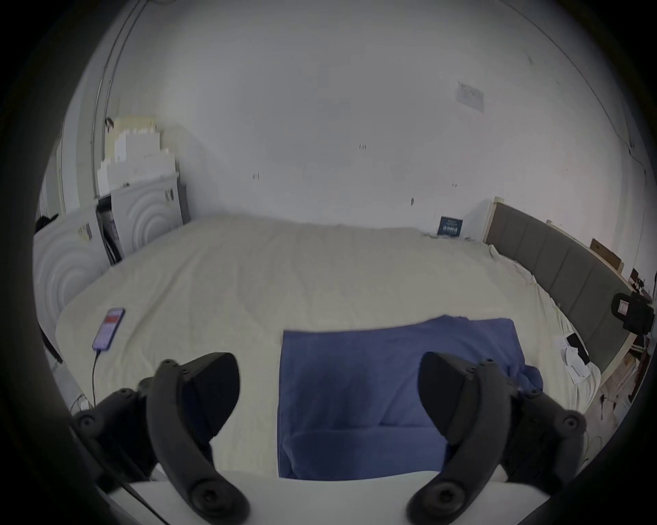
Operator: Give me the direct distance from the surface at (487, 327) to the surface at (264, 165). Round it.
Robot: Estimated: 1.32 meters.
Operator: From the surface at (378, 269), how far is the surface at (459, 187)? Round it.
Robot: ~0.90 meters
Operator: Depth-wise, the surface at (378, 269) or the surface at (459, 187): which comes first?
Robot: The surface at (378, 269), by the look of it.
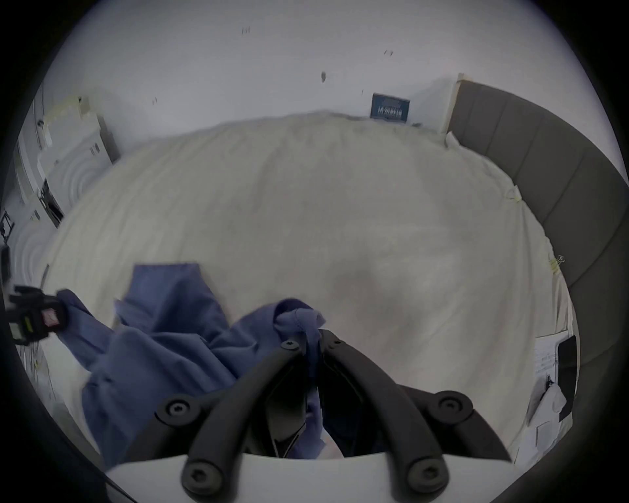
Operator: Give me the direct distance from the surface at (441, 237) to the surface at (193, 361). Round it.
Robot: Estimated: 0.31 meters.
Operator: From the surface at (154, 287), how far is the surface at (311, 281)? Round it.
Robot: ~0.19 meters
Operator: Depth-wise, the surface at (405, 188) or the surface at (311, 281): which comes first?
Robot: The surface at (311, 281), by the look of it.
